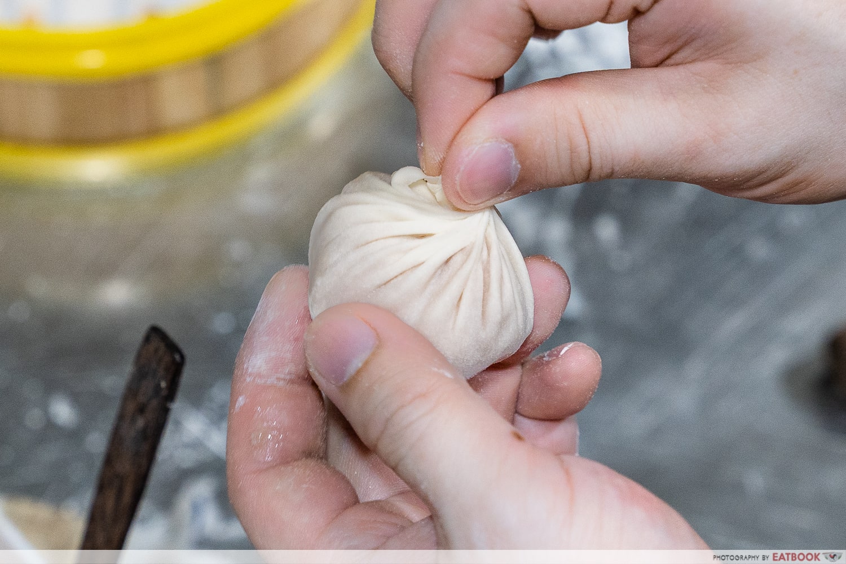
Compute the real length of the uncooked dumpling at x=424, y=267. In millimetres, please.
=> 51 mm.
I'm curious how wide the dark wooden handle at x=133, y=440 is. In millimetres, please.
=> 10 mm.
